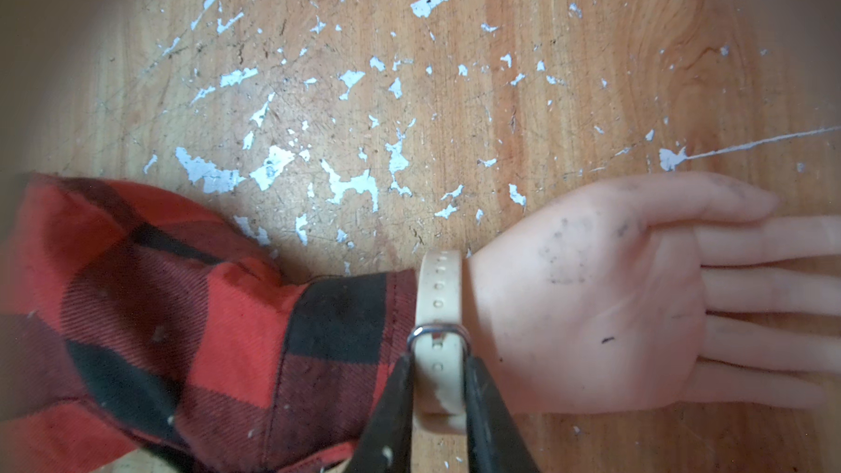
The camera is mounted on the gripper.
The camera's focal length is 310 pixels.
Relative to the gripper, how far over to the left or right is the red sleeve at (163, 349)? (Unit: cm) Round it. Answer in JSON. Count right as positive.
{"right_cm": -8}
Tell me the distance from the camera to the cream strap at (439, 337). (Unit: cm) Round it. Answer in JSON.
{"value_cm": 9}
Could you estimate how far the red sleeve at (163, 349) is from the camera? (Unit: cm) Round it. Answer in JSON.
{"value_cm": 10}
